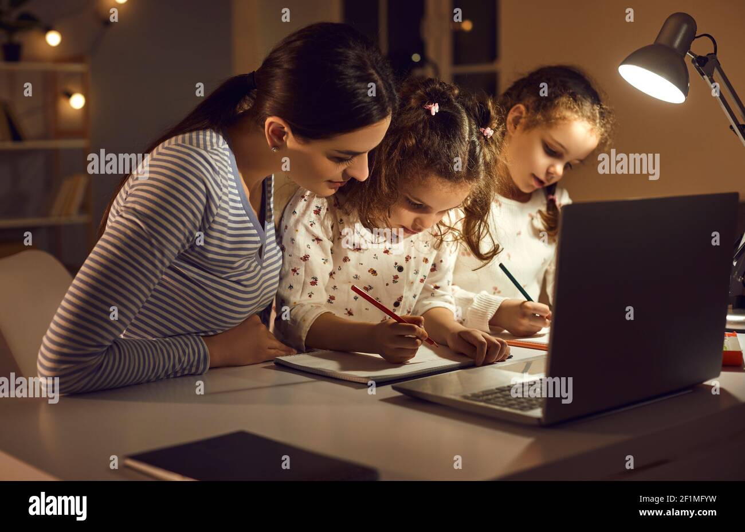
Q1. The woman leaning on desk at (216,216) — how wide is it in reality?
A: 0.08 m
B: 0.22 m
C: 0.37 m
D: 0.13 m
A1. C

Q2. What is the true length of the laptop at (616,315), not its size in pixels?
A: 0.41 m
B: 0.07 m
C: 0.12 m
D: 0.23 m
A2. A

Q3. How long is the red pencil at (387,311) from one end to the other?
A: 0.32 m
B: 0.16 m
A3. B

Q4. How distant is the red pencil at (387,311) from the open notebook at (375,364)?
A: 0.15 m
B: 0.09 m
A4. B

